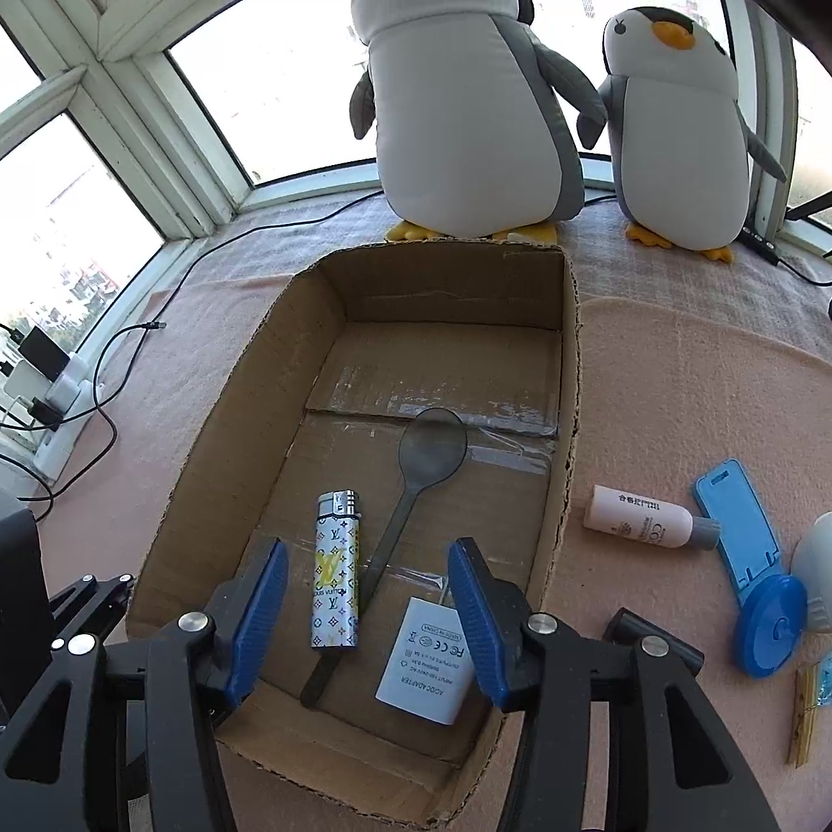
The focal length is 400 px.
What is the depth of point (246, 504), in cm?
22.0
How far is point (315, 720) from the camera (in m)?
0.152
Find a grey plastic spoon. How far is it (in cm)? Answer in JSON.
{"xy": [432, 448], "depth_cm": 20.9}
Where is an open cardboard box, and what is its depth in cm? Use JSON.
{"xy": [237, 397], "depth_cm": 21.0}
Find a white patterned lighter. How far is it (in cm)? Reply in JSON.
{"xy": [336, 576], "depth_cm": 18.0}
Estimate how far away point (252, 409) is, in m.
0.220
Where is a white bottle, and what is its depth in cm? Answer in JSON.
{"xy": [644, 522], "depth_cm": 14.1}
